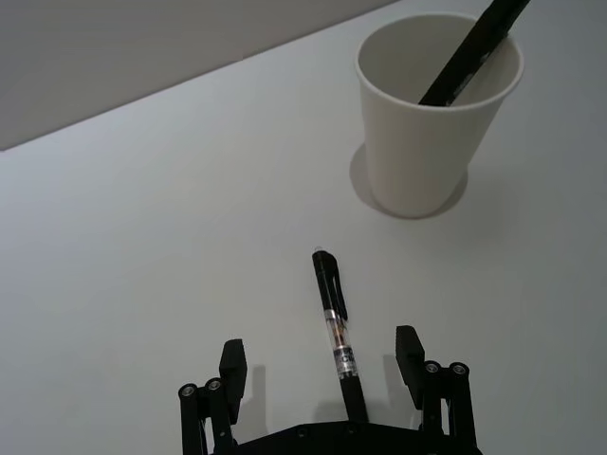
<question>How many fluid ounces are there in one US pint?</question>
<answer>16 fluid ounces</answer>
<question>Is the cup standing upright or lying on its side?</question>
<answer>Standing upright</answer>
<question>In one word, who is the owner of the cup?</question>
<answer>Unknown</answer>
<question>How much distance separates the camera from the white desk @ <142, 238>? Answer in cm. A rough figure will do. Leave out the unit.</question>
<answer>29</answer>
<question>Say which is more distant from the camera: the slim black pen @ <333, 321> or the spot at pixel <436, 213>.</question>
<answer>spot at pixel <436, 213></answer>
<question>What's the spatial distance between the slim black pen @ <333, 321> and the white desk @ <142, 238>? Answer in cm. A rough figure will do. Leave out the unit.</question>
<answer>16</answer>
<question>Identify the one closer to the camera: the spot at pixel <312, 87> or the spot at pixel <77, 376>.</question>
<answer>spot at pixel <77, 376></answer>
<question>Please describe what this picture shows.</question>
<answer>A black robotic gripper is positioned over a pen lying on a white surface, near a white cup that holds another dark, slender object.</answer>
